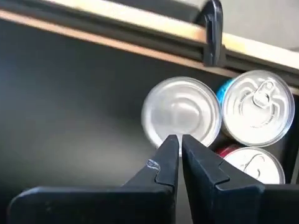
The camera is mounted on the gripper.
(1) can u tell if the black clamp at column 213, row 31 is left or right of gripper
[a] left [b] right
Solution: b
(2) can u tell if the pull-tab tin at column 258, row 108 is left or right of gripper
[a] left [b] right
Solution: b
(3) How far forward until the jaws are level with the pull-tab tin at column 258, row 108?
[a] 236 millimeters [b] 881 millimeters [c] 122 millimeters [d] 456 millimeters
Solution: c
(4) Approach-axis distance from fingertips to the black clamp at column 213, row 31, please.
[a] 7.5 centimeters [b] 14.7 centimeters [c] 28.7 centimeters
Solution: b
